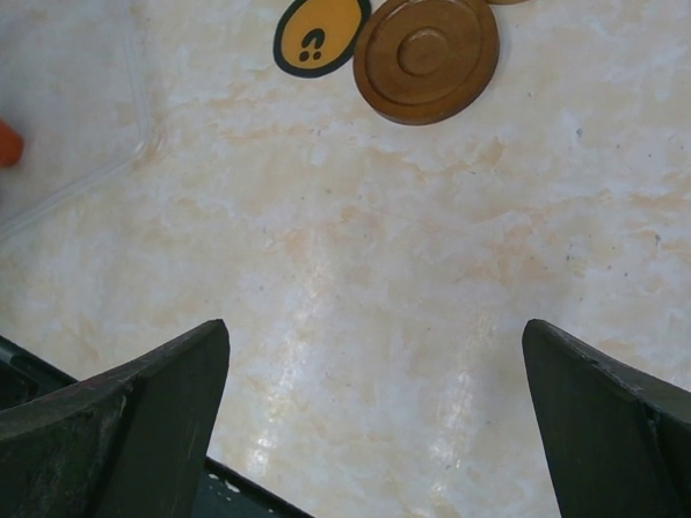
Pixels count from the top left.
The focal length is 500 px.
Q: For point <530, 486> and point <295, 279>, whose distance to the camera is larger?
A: point <295, 279>
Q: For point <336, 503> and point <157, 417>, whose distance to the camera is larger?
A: point <336, 503>
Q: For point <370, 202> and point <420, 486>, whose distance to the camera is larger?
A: point <370, 202>
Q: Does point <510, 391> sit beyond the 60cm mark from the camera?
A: No
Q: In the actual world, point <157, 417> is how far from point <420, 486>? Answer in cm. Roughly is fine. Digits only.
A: 26
